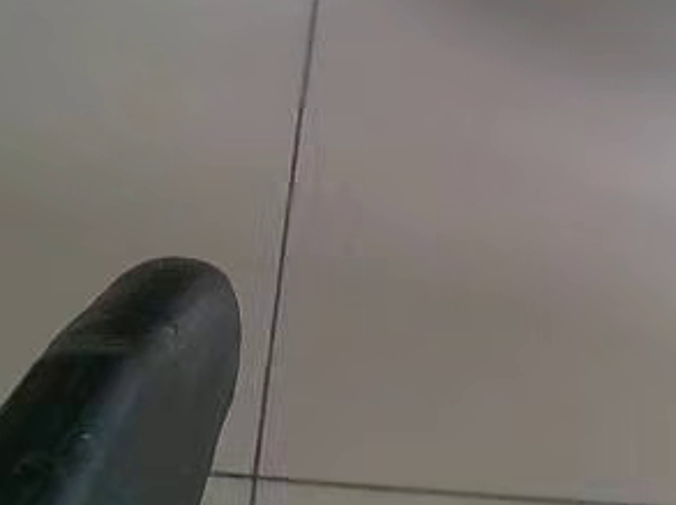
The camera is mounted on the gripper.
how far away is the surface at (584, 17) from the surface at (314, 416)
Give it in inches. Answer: 16.7
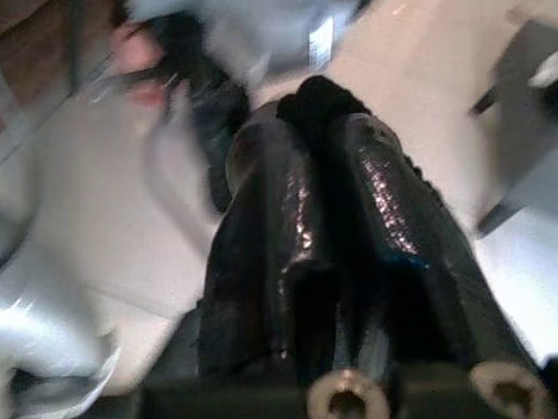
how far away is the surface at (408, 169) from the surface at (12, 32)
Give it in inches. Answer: 38.0
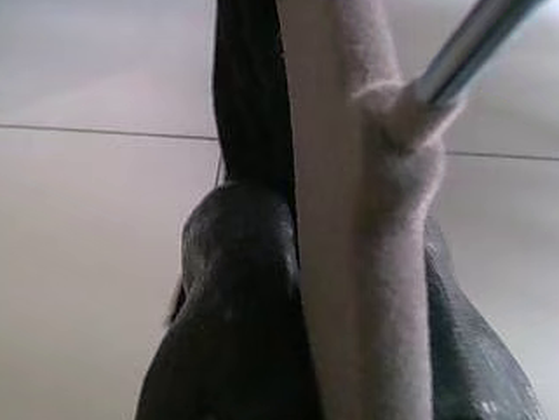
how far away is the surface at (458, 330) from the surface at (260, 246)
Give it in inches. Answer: 0.8
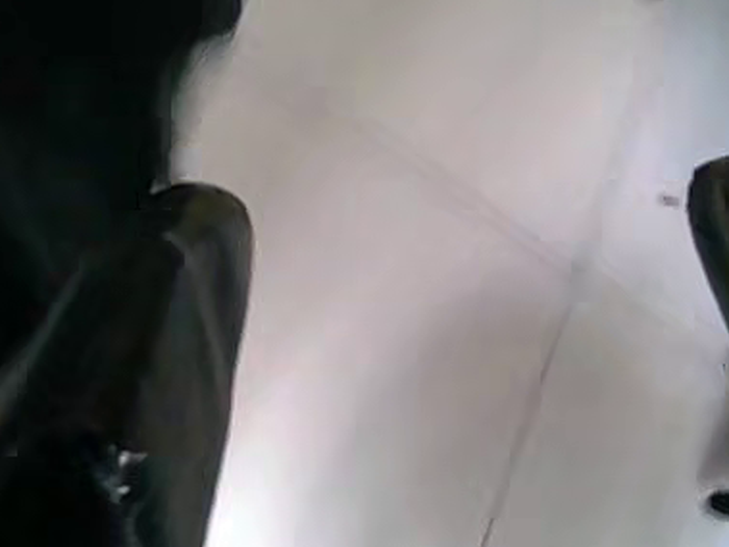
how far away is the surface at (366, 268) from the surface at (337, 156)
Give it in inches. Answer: 5.4
